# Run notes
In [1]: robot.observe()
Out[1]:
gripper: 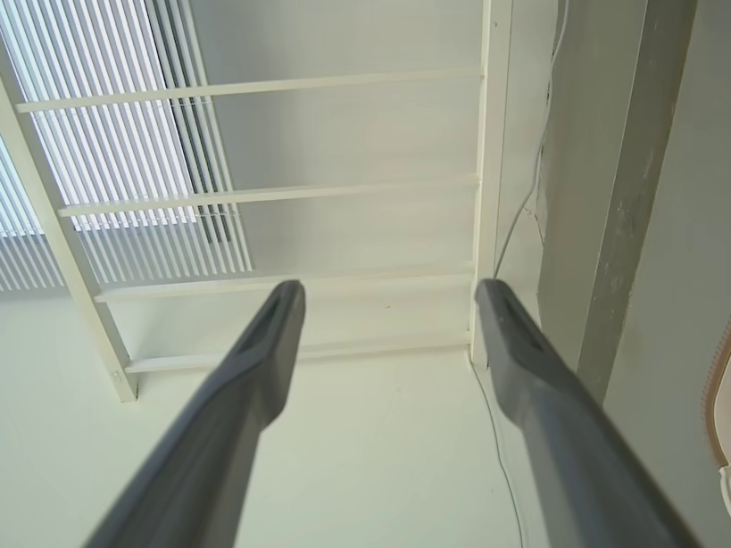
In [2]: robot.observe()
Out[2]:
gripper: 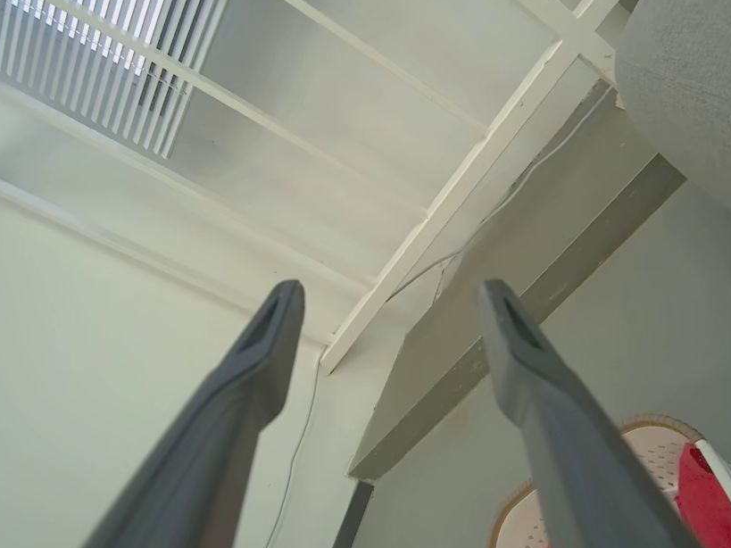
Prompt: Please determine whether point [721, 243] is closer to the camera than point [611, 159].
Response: yes

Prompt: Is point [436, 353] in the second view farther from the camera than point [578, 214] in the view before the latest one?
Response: yes

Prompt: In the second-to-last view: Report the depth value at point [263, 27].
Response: 35.8 inches

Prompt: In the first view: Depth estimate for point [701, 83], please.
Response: 22.3 inches

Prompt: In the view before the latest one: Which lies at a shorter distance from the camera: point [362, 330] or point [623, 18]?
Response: point [623, 18]

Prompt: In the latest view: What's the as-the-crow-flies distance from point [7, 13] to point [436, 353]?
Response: 43.0 inches

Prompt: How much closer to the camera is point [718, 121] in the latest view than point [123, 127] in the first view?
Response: 23.7 inches

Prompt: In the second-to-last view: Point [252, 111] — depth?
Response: 39.1 inches

